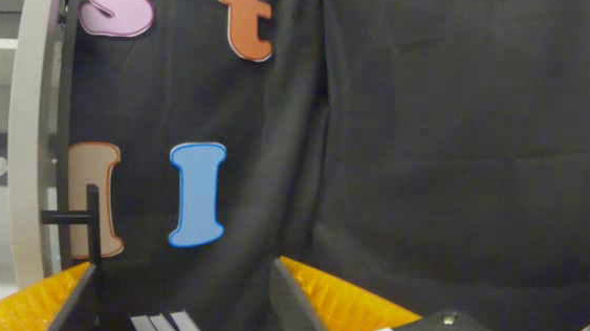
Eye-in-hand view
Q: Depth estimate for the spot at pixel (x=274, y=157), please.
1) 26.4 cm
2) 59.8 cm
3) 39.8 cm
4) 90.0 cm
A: 4)
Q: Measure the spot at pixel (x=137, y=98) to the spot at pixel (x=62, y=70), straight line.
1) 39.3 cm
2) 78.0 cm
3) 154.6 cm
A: 1)
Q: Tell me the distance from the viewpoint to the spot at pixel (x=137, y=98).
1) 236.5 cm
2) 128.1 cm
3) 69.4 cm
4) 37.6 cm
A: 3)
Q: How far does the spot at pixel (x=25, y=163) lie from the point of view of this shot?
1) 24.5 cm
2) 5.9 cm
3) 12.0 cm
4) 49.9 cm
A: 3)
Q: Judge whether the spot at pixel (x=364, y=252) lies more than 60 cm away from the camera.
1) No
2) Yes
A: 2)
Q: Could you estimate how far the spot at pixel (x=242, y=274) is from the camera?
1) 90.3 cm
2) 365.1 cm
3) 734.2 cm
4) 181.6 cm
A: 1)
